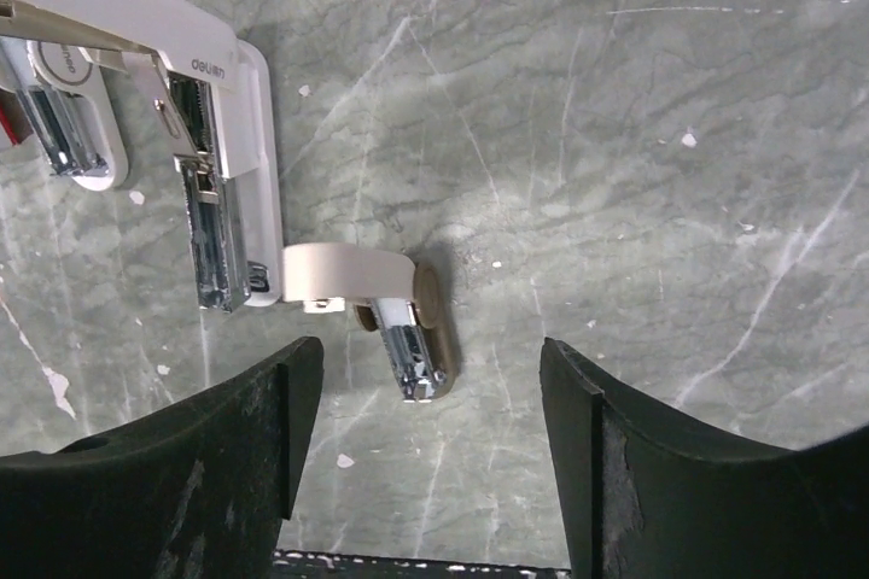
<question>What distance is the stapler at [198, 71] from the robot's fingertips? No need to be exact. Spell it out.</question>
<answer>Four inches.</answer>
